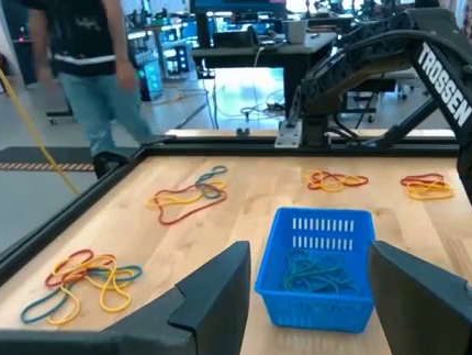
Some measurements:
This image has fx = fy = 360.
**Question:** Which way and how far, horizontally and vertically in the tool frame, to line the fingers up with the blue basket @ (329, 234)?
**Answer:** Right by 5.4cm; down by 13.3cm.

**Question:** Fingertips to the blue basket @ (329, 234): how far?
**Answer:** 33.6cm.

